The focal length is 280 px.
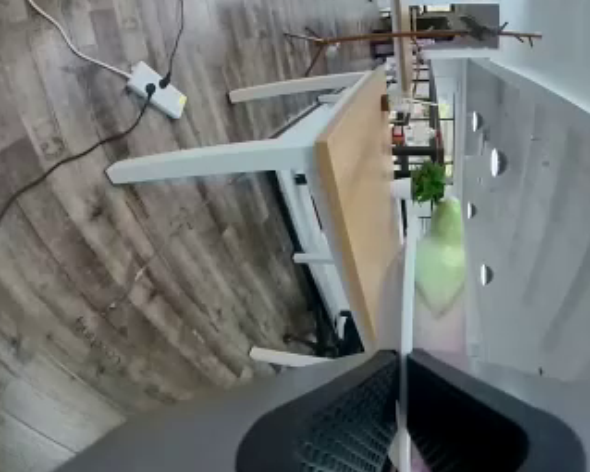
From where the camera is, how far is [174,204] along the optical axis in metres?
1.085

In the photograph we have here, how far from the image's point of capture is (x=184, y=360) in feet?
3.636

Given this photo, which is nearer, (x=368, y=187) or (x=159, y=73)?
(x=368, y=187)

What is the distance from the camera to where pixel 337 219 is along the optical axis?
0.550 m

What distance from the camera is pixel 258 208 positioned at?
1567mm

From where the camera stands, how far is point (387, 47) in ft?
12.028

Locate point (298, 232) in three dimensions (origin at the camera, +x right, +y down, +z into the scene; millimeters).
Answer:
(22, -24, 1864)

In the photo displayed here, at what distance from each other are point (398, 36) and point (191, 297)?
1.823 m

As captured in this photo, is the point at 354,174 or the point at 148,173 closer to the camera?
the point at 354,174

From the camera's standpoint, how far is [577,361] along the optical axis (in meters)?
2.701

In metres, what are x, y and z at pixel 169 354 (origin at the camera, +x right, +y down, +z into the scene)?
(-0.484, 0.430, 1.048)

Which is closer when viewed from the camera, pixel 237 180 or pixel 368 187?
pixel 368 187

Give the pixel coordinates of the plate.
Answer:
[404,302]

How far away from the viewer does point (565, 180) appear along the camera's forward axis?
10.427ft

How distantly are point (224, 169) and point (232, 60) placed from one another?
994mm

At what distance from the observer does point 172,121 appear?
40.54 inches

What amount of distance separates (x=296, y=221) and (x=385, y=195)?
2.958 ft

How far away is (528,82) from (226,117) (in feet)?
10.426
